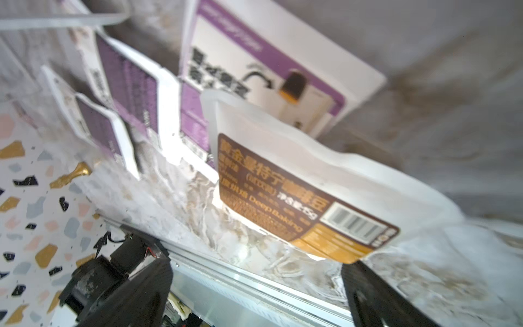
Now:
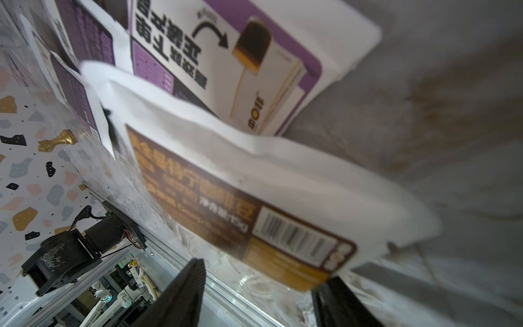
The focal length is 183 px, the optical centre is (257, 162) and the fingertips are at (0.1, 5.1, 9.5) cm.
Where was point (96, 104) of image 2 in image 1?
[121, 133]
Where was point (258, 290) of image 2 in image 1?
[289, 270]
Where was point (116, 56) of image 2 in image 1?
[159, 95]
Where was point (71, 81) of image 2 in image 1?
[97, 116]
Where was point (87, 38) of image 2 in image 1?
[131, 82]
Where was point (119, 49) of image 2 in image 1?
[165, 89]
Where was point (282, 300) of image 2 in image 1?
[312, 273]
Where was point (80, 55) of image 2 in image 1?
[118, 95]
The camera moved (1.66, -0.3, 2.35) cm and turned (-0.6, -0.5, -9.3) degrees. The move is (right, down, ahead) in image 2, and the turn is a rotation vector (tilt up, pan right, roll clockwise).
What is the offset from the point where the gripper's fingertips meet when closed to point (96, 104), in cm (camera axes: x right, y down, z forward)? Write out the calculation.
Match in image 1: (121, 133)
Lens distortion: small
With the camera's turn undone = (121, 133) rotated by (0.6, 0.5, 9.3) degrees = (130, 110)
Shift in x = 130 − 96 = 34 px
Pixels from centre = 130 − 257 = -127 px
Depth = (focal length × move right − pixels from centre × move ahead) ÷ shift = (183 × 1.66 − (-127) × 2.35) ÷ 34 = (303.78 − (-298.45)) ÷ 34 = 602.23 ÷ 34 = 17.7 cm
Right of the camera ≈ -15.6 cm
Down from the camera ≈ -5.2 cm
From the fingertips = (right, down, depth) − fingertips = (-15.6, -5.2, 17.7) − (0.1, 5.1, 9.5) = (-15.7, -10.3, 8.2) cm
Between the fingers? no
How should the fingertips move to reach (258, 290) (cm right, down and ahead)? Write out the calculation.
Match in image 1: (289, 270)
Lens distortion: small, but non-square pixels can throw off triangulation
Estimated depth ≈ 17.0 cm
Right of the camera ≈ 0.1 cm
Down from the camera ≈ 11.0 cm
From the fingertips = (right, down, depth) − fingertips = (0.1, 11.0, 17.0) − (0.1, 5.1, 9.5) = (0.0, 5.9, 7.5) cm
Between the fingers? no
